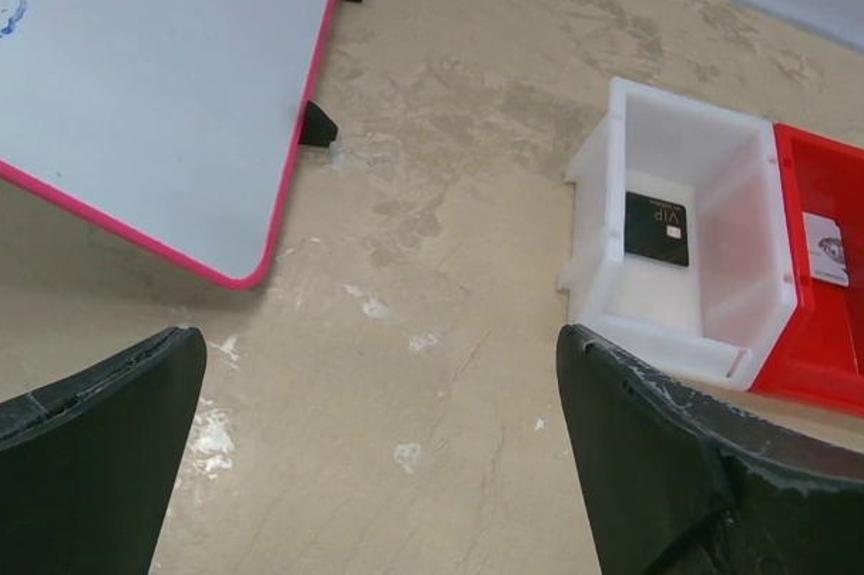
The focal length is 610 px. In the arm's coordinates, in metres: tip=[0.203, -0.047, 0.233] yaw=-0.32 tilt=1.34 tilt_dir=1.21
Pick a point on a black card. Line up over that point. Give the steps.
Black card: at (658, 234)
Going straight down, the gripper lands at: (319, 474)
Offset right in the picture ≈ 0.235 m
Offset up in the picture ≈ 0.174 m
Picture right, in the arm's axes = (cos(yaw), sin(yaw)) = (cos(-0.32), sin(-0.32)) = (0.949, -0.315)
Picture up, in the arm's axes = (-sin(yaw), cos(yaw)) = (0.315, 0.949)
Move = offset right * picture right + offset up * picture up = 0.235 * (0.949, -0.315) + 0.174 * (0.315, 0.949) = (0.278, 0.091) m
Target = tip + move = (0.203, -0.047) + (0.278, 0.091) = (0.481, 0.044) m
Distance to move = sqrt(0.278^2 + 0.091^2) = 0.293 m
Lined up before the move (within 0.02 m)? 0.293 >= 0.02, so no
